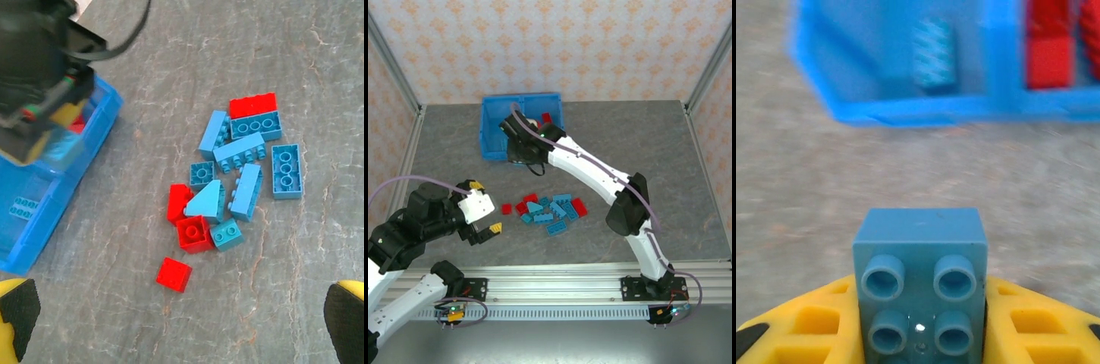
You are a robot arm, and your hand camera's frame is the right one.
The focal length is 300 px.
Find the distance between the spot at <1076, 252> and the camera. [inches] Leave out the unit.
10
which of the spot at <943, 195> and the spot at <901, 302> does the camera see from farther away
spot at <943, 195>
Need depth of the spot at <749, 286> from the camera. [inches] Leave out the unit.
14
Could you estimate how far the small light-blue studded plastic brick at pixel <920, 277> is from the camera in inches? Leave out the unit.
3
